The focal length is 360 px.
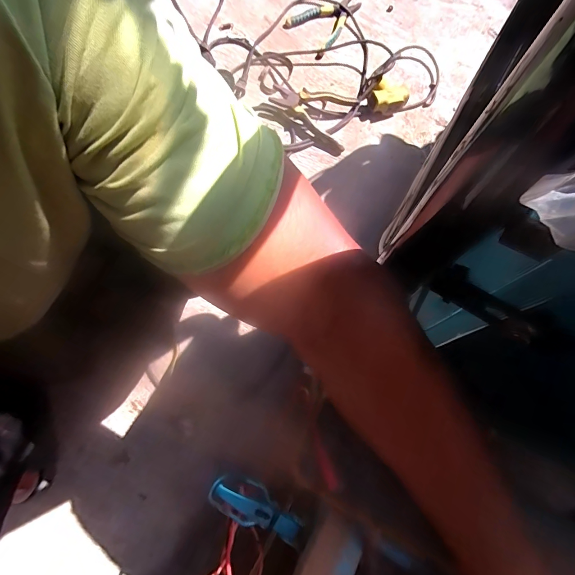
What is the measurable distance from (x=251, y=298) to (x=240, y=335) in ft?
1.61

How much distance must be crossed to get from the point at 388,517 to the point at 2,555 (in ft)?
2.01

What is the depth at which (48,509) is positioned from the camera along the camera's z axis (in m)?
0.57

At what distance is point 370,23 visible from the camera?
888 mm

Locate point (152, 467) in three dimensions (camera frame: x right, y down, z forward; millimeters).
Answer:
(-228, 302, 608)

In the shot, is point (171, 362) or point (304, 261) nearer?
point (304, 261)

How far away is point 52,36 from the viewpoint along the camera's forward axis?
129 mm

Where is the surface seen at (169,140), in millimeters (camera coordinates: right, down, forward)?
(-54, -68, 164)

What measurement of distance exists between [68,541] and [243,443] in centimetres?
31.1

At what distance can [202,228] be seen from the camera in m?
0.17

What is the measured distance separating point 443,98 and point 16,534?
3.972 feet

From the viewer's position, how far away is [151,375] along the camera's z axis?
0.62 metres

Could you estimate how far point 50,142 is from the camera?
156 mm

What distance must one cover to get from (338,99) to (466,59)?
375mm

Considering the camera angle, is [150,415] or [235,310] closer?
[235,310]

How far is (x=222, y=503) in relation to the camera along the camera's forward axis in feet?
1.18

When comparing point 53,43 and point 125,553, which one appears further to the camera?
point 125,553

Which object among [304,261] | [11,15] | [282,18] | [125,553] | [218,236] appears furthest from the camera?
[282,18]

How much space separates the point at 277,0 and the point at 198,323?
82.0 cm

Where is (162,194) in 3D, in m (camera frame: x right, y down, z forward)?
(-0.059, -0.044, 0.169)

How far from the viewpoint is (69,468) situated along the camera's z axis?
1.911 feet

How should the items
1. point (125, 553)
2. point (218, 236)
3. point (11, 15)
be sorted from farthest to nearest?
point (125, 553) > point (218, 236) > point (11, 15)

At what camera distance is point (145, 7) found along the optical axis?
0.470 ft
